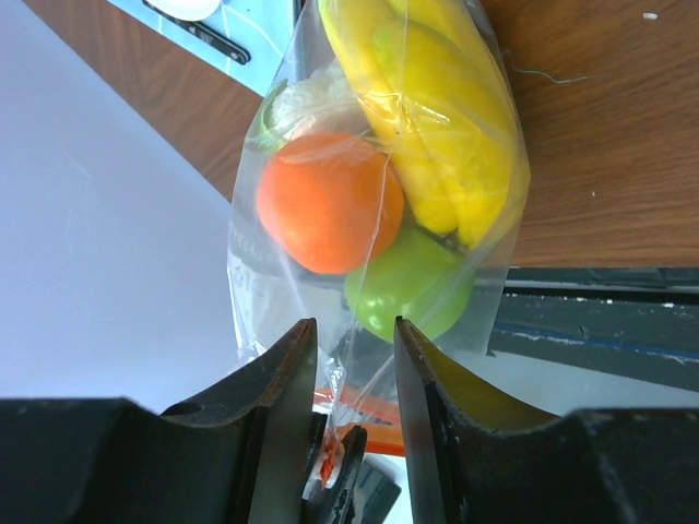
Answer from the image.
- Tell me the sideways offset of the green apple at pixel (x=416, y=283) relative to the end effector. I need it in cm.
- Right by 2.9 cm.
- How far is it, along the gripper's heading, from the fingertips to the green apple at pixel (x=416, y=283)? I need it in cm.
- ~4.5 cm.
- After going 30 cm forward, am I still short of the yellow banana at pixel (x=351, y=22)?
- No.
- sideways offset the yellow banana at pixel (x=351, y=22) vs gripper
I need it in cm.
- Left by 0.2 cm.
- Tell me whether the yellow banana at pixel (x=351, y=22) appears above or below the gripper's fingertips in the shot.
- Above.
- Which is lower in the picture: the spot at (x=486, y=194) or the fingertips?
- The fingertips.
